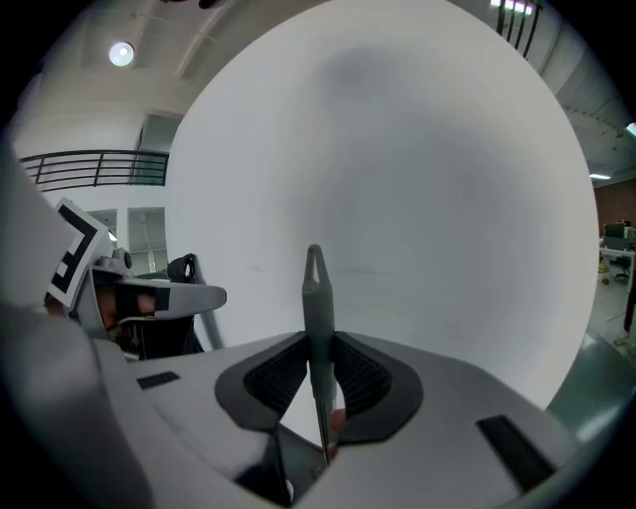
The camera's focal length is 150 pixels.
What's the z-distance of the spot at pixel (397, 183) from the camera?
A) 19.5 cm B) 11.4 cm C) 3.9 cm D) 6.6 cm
A) 19.5 cm
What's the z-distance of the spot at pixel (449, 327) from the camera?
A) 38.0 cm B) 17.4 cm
B) 17.4 cm
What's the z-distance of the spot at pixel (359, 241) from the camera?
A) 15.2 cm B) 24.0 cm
B) 24.0 cm
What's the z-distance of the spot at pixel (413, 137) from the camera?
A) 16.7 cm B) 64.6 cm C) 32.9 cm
A) 16.7 cm
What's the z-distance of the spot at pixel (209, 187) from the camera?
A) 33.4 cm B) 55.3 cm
B) 55.3 cm
